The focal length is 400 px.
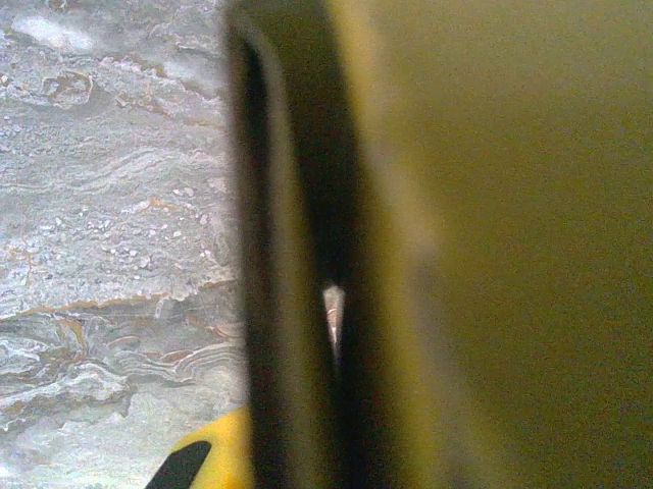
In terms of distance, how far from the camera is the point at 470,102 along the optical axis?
0.157m

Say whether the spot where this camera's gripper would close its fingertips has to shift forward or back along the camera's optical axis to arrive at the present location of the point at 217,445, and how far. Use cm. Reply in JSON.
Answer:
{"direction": "back", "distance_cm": 3.2}

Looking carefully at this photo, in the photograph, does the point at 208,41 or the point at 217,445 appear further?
the point at 208,41

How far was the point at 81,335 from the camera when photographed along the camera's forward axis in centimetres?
21.0

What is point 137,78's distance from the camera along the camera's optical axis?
0.670 ft

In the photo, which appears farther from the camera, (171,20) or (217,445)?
(171,20)

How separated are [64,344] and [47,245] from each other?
0.053 meters

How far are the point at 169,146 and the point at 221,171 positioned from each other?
0.030 metres

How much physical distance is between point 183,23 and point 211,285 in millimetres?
140

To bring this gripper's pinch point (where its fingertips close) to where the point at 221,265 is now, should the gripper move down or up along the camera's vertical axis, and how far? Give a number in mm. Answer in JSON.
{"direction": "up", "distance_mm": 24}

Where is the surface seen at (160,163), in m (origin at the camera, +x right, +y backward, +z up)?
(-0.091, -0.212, 0.043)

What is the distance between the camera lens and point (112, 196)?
207mm

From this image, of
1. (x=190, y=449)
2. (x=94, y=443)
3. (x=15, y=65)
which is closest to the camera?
(x=190, y=449)

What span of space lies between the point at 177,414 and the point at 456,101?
0.219 m

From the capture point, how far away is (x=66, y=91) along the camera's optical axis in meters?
0.196

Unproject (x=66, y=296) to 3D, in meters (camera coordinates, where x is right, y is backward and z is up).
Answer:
(-0.138, -0.206, -0.027)

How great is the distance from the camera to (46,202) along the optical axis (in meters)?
0.199

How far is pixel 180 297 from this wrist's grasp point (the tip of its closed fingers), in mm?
155

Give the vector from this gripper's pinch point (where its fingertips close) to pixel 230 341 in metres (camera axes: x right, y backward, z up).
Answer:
(-0.060, -0.139, -0.021)

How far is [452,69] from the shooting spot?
16.0cm

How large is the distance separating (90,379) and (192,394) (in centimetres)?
5.4

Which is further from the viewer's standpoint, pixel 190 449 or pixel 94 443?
pixel 94 443

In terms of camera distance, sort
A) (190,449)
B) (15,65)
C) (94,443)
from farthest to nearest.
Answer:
(94,443)
(15,65)
(190,449)

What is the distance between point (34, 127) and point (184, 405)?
0.166m

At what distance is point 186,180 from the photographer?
21.6 cm

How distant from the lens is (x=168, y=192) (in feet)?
0.703

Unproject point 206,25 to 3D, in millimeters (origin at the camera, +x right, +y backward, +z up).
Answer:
(-66, -210, 116)
